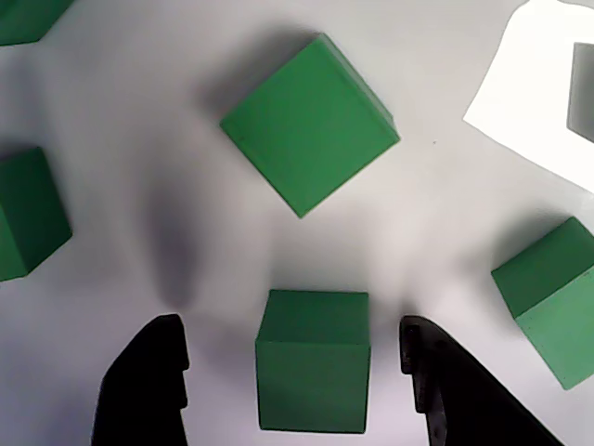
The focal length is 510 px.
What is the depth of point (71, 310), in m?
0.113
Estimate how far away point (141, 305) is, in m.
0.112
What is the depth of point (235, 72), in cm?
9.3
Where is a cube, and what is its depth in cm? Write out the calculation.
Pixel: (312, 343)
Edges: (257, 359), (369, 363)
Apparent size = √((369 - 257)² + (363 - 359)²) = 112 px
Physical size ≈ 2.1 cm
Depth = focal length × physical size / apparent size = 510 × 2.1 / 112 = 9.6 cm
